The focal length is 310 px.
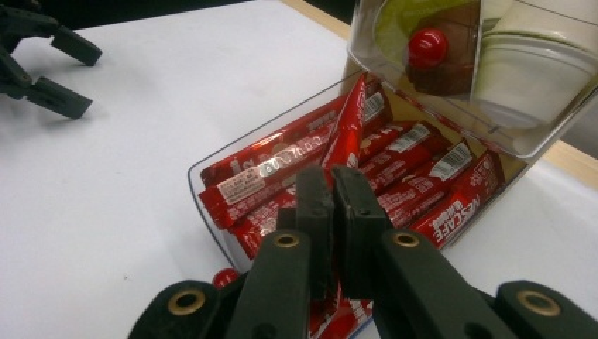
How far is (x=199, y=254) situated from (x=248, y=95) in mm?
185

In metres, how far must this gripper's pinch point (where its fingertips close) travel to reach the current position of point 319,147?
0.087

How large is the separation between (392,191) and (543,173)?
22.1 centimetres

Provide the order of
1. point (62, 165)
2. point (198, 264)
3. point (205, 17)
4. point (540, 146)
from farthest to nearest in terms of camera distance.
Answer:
point (205, 17), point (62, 165), point (198, 264), point (540, 146)

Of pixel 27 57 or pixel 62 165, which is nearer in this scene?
pixel 62 165

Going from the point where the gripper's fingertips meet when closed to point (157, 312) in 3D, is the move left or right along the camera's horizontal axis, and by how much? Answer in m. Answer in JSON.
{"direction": "left", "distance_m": 0.033}

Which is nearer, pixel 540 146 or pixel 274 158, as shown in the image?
pixel 540 146

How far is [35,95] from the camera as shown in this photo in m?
0.248

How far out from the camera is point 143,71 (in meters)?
0.341

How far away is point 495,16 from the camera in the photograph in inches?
5.32

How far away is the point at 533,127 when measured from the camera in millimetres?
141

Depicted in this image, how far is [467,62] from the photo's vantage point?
0.449 feet

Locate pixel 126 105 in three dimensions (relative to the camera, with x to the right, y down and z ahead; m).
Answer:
(-0.169, -0.063, 0.299)

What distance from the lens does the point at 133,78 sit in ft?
1.086

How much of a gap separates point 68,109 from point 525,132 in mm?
331

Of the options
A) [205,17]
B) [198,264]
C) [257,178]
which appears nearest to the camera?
[257,178]

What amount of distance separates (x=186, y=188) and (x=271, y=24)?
317 millimetres

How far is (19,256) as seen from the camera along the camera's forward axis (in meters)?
0.193

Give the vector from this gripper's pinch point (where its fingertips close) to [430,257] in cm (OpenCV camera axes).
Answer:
(1.9, 1.2, -4.9)

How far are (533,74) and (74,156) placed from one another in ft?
1.021

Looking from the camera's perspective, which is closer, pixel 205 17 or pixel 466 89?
pixel 466 89

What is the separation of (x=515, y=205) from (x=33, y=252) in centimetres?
36.7

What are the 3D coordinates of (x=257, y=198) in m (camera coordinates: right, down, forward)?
(-0.024, 0.017, 0.183)

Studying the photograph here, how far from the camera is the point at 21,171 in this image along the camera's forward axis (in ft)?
0.770

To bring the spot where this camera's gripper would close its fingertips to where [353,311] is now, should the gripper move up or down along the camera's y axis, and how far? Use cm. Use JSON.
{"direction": "down", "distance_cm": 5.1}

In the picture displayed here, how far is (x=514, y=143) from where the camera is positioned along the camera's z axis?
0.481 feet

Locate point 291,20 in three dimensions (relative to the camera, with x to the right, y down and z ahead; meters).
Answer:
(-0.011, -0.230, 0.472)
